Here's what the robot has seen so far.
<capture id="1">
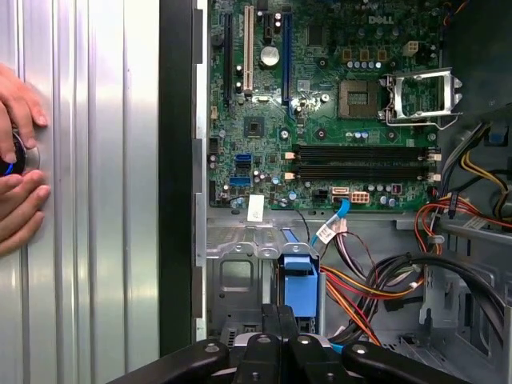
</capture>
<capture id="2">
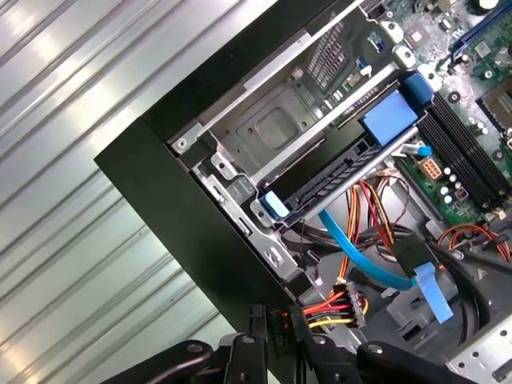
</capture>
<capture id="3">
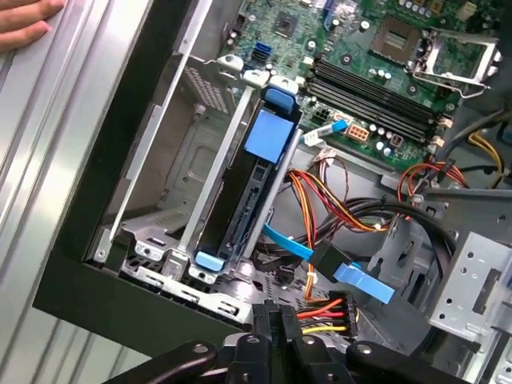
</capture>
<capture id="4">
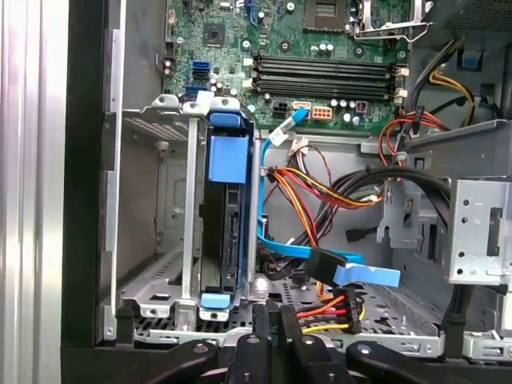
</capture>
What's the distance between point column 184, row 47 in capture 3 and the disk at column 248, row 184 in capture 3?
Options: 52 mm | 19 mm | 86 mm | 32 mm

86 mm

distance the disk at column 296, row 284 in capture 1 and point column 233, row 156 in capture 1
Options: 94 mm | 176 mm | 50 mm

176 mm

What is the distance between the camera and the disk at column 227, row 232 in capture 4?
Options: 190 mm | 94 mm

190 mm

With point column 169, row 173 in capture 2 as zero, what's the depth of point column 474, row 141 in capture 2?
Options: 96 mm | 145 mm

145 mm

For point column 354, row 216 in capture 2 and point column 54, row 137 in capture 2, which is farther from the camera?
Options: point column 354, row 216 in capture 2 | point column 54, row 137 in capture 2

point column 54, row 137 in capture 2

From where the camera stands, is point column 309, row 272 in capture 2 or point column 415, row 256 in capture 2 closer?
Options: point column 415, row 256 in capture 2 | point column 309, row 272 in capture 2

point column 415, row 256 in capture 2

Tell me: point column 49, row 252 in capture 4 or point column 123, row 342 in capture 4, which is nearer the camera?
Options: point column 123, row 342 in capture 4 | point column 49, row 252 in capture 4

point column 123, row 342 in capture 4

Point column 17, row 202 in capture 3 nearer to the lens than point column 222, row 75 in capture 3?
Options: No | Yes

No

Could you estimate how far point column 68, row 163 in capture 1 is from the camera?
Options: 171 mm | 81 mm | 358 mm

358 mm

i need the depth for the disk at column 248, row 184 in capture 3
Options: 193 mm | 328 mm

193 mm

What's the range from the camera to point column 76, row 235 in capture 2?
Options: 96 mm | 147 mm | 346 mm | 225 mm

346 mm

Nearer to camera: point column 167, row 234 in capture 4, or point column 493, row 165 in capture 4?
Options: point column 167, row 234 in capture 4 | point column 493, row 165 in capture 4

point column 493, row 165 in capture 4

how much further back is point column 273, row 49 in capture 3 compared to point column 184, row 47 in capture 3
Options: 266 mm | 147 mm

147 mm

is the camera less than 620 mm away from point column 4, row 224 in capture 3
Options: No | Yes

Yes

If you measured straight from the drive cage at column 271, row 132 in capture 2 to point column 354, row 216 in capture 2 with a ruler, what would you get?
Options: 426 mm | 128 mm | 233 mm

128 mm

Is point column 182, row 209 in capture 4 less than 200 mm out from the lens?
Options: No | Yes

No

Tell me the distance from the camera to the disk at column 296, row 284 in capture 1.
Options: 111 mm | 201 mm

201 mm

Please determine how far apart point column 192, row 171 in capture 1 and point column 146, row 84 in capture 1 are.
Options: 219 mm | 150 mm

219 mm

